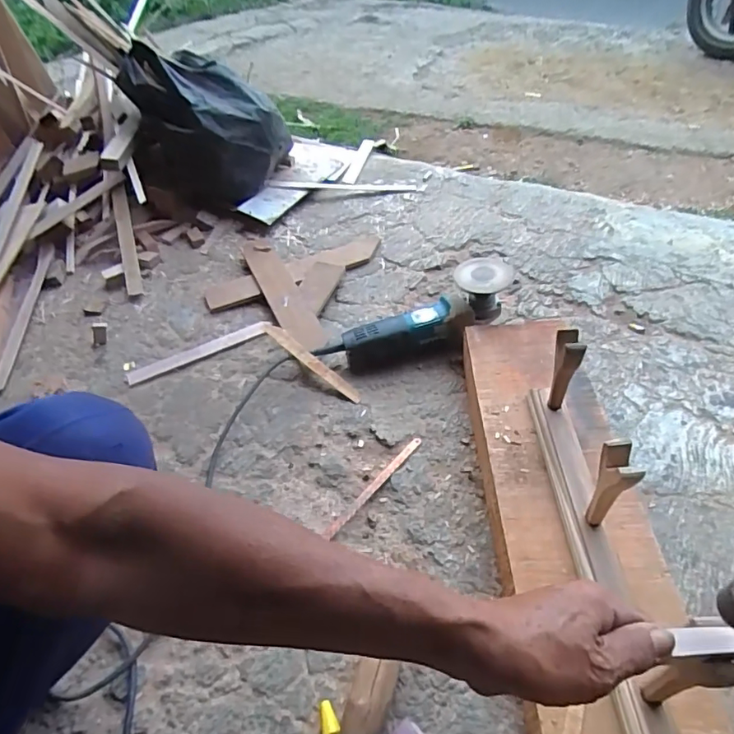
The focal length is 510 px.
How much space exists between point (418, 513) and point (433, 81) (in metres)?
2.153

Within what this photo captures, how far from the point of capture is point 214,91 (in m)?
1.055

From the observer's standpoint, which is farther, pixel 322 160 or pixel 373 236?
pixel 322 160

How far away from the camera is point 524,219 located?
1.064 meters

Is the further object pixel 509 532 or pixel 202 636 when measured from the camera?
pixel 509 532

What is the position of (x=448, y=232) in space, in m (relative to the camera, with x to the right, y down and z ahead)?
(0.168, -0.280, 1.064)

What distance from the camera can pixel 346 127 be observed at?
1739mm

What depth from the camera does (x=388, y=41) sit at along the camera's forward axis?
8.032 feet

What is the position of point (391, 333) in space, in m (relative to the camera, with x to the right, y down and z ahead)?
(0.038, -0.052, 0.793)

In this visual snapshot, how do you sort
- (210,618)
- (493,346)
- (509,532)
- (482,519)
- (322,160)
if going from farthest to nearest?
1. (322,160)
2. (493,346)
3. (482,519)
4. (509,532)
5. (210,618)

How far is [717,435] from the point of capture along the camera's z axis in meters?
0.674

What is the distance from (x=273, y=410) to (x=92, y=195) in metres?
0.683

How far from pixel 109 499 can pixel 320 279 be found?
71.7 cm

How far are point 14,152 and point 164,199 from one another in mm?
370

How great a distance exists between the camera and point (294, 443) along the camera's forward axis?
721mm

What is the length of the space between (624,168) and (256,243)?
1.078 m

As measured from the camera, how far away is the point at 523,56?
2476 mm

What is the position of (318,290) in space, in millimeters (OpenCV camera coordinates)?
(-87, -137, 924)

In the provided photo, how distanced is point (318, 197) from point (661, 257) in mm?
727

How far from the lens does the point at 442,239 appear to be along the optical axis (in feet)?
3.449

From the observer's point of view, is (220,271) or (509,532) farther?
(220,271)

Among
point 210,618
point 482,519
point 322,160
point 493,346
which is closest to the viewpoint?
point 210,618

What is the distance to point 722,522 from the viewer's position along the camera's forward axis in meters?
0.588
